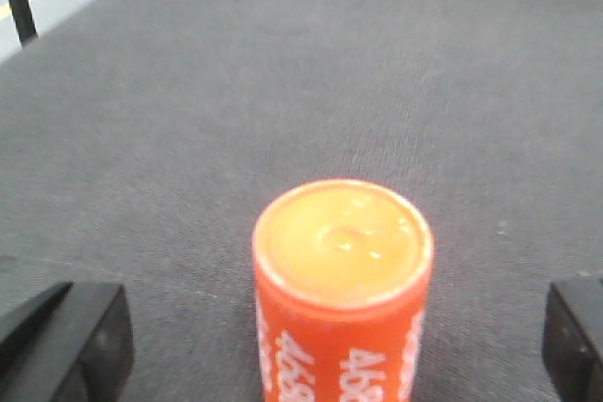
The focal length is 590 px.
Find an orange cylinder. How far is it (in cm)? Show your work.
Location: (342, 247)
Opposite edges: (257, 320), (422, 320)
Span in the image = 422 - 257 = 165 px
Actual span ≈ 4.1 cm
Depth = focal length · actual span / span in the image = 590 · 4.1 / 165 = 14.7 cm
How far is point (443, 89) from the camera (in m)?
0.364
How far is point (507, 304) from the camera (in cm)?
23.5
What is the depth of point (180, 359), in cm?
20.3
